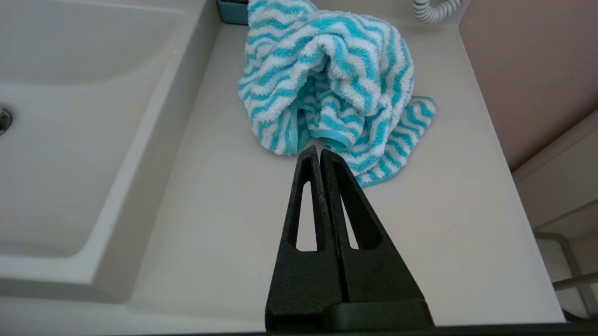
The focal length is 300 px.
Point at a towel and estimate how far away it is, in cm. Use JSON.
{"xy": [314, 55], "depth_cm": 26.6}
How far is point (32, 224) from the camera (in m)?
0.330
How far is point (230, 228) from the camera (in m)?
0.294
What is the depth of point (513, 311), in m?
0.261
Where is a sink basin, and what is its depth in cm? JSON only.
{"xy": [104, 59], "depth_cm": 41.1}
